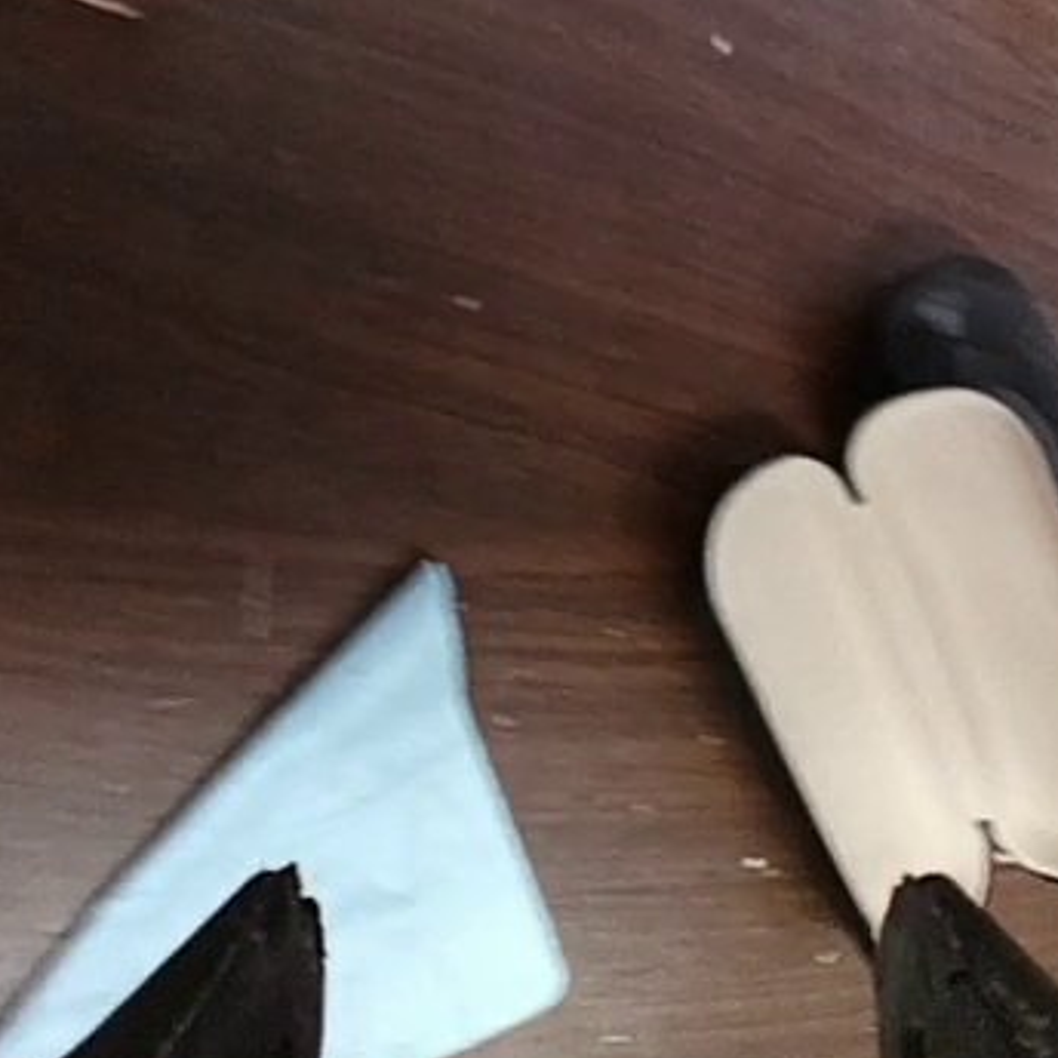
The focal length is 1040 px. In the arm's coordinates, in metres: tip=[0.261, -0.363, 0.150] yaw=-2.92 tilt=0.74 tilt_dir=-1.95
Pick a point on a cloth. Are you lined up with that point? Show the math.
Cloth: pixel (367, 788)
Going straight down, the gripper lands at: (313, 731)
Error right in the image: about 0.012 m
Error up in the image: about -0.014 m
Image right, in the arm's axes = (cos(yaw), sin(yaw)) = (cos(-2.92), sin(-2.92)) = (-0.976, -0.220)
Image up, in the arm's axes = (-sin(yaw), cos(yaw)) = (0.220, -0.976)
Move = error right * image right + error up * image up = 0.012 * (-0.976, -0.220) + (-0.014) * (0.220, -0.976) = (-0.015, 0.011) m
Target = tip + move = (0.261, -0.363) + (-0.015, 0.011) = (0.246, -0.352) m
Distance to move = sqrt((-0.015)^2 + 0.011^2) = 0.019 m
Lined up (within 0.02 m)? 0.019 < 0.02, so yes
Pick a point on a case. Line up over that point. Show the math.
Case: pixel (936, 659)
Going straight down, the gripper lands at: (313, 731)
Error right in the image: about 0.163 m
Error up in the image: about 0.010 m
Image right, in the arm's axes = (cos(yaw), sin(yaw)) = (cos(-2.92), sin(-2.92)) = (-0.976, -0.220)
Image up, in the arm's axes = (-sin(yaw), cos(yaw)) = (0.220, -0.976)
Move = error right * image right + error up * image up = 0.163 * (-0.976, -0.220) + 0.010 * (0.220, -0.976) = (-0.157, -0.046) m
Target = tip + move = (0.261, -0.363) + (-0.157, -0.046) = (0.104, -0.409) m
Distance to move = sqrt((-0.157)^2 + (-0.046)^2) = 0.164 m
Lined up before moving (within 0.02 m)? 0.164 >= 0.02, so no
